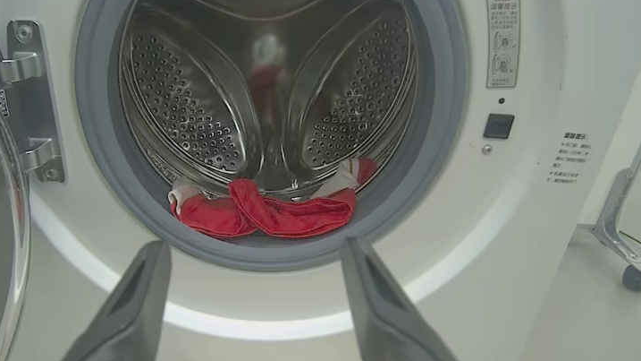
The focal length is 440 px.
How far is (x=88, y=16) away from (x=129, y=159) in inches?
4.71

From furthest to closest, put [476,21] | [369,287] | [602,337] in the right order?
[602,337]
[476,21]
[369,287]

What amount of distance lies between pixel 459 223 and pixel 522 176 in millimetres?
66

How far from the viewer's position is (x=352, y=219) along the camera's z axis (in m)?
0.423

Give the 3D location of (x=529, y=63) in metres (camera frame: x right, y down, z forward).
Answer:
(0.161, -0.091, 0.374)

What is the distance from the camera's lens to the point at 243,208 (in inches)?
16.72

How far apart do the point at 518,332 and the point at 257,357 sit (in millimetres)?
274

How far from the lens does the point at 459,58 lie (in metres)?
0.366

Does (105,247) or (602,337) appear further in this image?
(602,337)

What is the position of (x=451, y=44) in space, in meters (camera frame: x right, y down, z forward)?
(0.098, -0.104, 0.360)

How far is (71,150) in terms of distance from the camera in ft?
1.144

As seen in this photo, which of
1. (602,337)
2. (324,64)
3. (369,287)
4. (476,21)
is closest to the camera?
(369,287)

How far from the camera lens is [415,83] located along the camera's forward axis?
40.1 centimetres

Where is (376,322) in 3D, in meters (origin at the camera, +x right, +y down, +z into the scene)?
(0.011, 0.028, 0.087)

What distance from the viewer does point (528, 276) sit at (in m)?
0.454

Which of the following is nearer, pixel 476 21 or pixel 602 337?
pixel 476 21

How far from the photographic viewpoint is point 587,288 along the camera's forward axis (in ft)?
3.755

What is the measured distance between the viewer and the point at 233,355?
1.471ft

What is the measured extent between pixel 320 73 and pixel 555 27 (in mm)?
374

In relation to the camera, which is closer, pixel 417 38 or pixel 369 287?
pixel 369 287

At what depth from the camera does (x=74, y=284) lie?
38.8 centimetres

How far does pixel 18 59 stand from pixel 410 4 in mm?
306

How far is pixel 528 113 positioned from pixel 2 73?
16.26 inches
